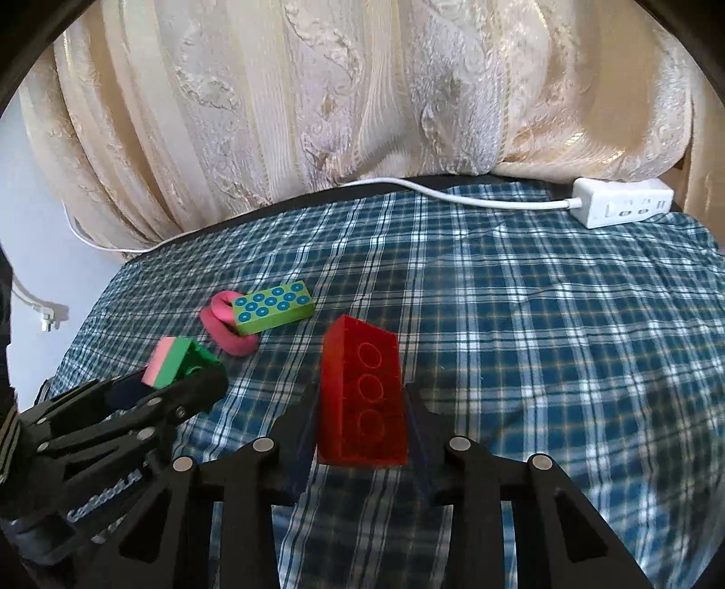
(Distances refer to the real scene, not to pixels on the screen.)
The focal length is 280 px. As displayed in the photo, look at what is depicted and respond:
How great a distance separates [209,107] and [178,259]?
0.833 ft

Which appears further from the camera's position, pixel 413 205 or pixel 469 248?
pixel 413 205

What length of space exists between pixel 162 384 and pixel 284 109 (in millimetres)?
333

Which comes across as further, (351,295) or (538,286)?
(351,295)

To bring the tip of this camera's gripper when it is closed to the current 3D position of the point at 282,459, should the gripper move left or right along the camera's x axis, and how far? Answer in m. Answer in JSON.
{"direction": "left", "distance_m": 0.025}

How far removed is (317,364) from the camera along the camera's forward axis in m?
0.182

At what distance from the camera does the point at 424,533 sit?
3.93 inches

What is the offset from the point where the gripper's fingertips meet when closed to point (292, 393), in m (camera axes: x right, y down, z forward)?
(-0.048, 0.012, 0.042)

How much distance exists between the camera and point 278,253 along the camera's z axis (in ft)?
0.933

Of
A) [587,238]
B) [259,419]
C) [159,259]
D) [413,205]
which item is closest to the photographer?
[259,419]

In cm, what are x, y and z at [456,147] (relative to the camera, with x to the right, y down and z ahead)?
(9.8, -18.2, 24.6)

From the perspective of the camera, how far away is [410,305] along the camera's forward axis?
7.69 inches

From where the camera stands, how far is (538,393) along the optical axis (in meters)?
0.129

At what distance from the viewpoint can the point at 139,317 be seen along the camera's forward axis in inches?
12.12

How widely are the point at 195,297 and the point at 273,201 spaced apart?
0.668 feet

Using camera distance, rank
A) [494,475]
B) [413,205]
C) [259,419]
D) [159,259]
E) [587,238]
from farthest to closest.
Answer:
[159,259], [413,205], [587,238], [259,419], [494,475]

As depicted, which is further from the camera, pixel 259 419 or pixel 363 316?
pixel 363 316

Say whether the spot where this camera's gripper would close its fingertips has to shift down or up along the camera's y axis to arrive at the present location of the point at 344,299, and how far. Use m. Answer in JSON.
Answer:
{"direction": "up", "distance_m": 0.051}

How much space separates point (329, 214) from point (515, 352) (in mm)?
264

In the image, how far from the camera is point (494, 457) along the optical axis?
0.237 ft

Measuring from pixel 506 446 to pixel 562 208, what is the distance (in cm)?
25.0

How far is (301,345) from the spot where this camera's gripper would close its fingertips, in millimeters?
85

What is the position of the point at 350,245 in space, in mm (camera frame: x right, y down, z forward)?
(-13, -70, 262)

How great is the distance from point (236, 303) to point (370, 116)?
243 mm

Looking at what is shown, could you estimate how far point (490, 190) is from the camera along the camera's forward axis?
0.890 ft

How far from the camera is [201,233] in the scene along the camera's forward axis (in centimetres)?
43.6

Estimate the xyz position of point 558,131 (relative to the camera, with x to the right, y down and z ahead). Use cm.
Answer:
(22.4, -21.5, 20.7)
